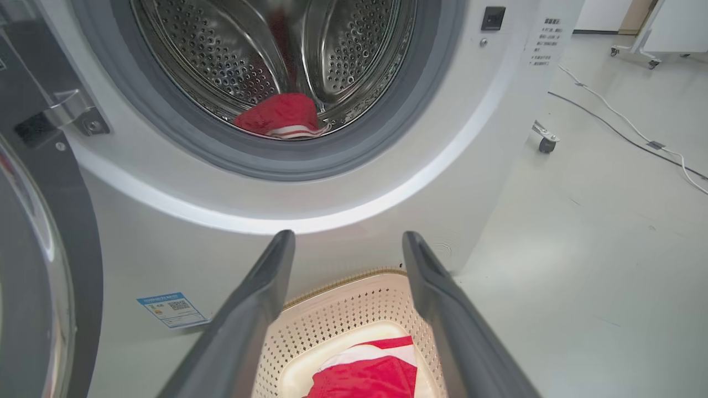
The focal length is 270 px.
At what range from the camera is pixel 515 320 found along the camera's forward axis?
54.8 centimetres

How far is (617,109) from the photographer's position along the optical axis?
1.262 m

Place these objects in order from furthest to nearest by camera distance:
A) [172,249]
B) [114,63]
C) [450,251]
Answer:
1. [450,251]
2. [172,249]
3. [114,63]

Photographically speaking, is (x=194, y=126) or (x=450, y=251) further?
(x=450, y=251)

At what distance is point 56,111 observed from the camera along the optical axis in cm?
19.6

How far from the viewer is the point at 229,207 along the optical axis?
0.334 meters

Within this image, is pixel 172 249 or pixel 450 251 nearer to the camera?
pixel 172 249

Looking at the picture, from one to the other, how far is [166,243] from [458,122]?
397mm

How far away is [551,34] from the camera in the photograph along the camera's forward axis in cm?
25.2

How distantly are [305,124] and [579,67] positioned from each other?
2.163 metres

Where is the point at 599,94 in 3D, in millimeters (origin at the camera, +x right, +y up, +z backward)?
(1306, 625, -1380)

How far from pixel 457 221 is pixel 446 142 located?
15.7 centimetres

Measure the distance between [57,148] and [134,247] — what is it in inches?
7.10

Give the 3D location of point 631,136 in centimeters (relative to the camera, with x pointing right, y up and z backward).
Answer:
(117.3, 31.8, -108.8)

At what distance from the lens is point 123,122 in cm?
24.5

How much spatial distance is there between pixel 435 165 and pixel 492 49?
0.138m

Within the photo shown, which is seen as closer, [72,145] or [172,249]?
[72,145]

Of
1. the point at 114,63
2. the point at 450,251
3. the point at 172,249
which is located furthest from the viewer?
the point at 450,251

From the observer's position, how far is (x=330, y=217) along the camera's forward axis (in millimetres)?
373

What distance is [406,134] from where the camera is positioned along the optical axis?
321mm

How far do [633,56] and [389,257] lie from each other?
275.2 centimetres

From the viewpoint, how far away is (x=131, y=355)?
1.298 ft

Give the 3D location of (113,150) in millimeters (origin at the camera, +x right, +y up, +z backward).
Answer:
(-235, 59, -254)
